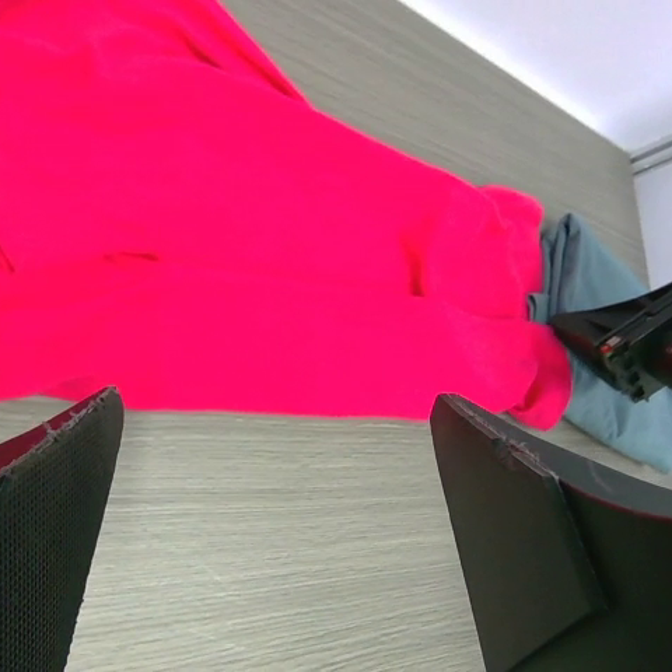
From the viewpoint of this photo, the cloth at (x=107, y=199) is 0.319m away.
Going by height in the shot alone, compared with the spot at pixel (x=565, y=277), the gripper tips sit lower.
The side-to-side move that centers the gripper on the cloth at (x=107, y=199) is 0.104m to the left.
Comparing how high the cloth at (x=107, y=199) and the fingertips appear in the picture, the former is higher.
